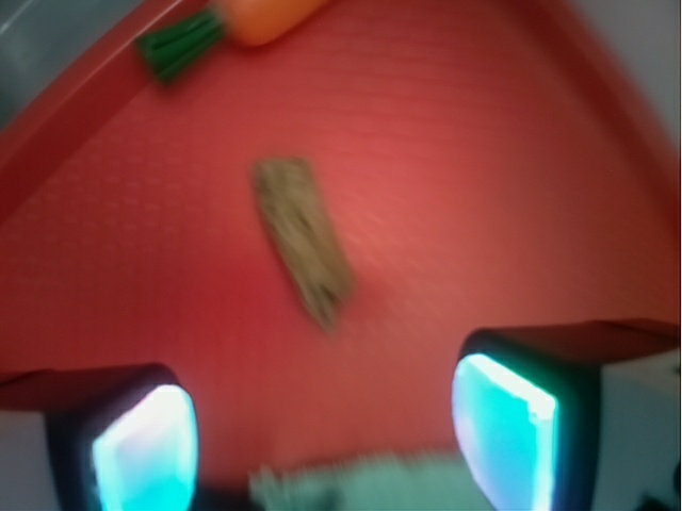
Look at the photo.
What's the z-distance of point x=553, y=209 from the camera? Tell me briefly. Roughly 14.1 cm from the viewpoint.
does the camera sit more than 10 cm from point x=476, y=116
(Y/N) Y
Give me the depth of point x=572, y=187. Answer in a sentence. The camera is 14.1 cm from point x=572, y=187.
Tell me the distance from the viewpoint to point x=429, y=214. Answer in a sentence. Point x=429, y=214 sits about 13.8 cm away.
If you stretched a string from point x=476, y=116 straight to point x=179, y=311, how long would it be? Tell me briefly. Straight line: 14.0 cm.
